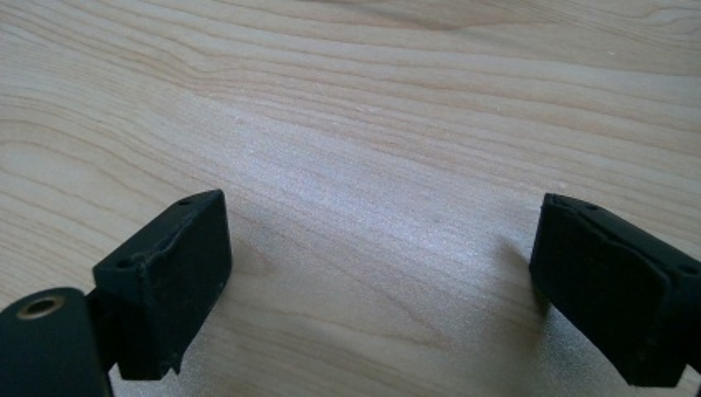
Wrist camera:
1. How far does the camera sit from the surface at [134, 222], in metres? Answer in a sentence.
From where the picture was taken, the surface at [134, 222] is about 0.105 m away.
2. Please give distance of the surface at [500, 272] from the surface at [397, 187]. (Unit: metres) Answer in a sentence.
Measured point to point, the surface at [500, 272] and the surface at [397, 187] are 0.038 m apart.
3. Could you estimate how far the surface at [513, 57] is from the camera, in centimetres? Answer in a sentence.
Relative to the camera, the surface at [513, 57] sits at a depth of 13.6 cm.
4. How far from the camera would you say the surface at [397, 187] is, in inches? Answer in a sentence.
The camera is separated from the surface at [397, 187] by 4.4 in.
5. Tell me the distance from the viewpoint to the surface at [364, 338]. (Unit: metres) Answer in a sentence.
The distance from the camera to the surface at [364, 338] is 0.091 m.
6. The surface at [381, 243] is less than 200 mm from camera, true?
yep
